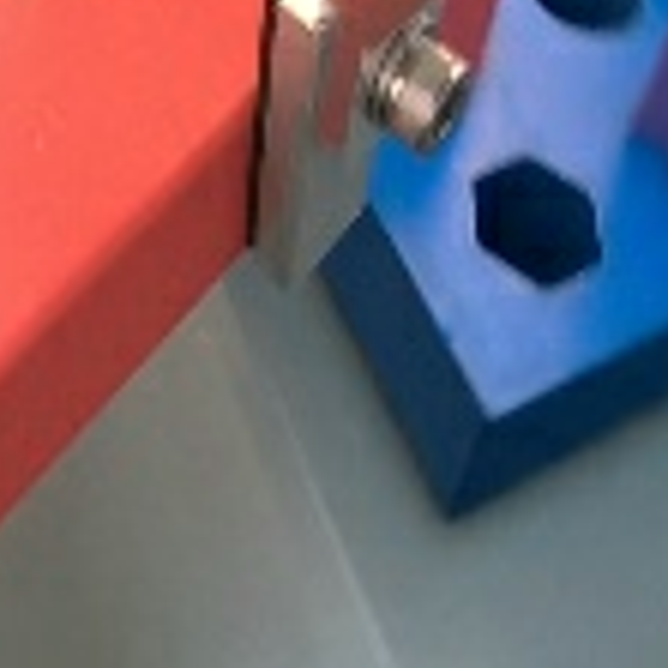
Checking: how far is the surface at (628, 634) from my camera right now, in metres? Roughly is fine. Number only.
0.32
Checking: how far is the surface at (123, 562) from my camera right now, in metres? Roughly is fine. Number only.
0.30
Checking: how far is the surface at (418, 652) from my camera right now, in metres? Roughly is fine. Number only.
0.30
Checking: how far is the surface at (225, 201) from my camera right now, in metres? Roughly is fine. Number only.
0.13
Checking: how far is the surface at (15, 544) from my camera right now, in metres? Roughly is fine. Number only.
0.29
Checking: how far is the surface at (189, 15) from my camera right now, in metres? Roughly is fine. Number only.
0.13
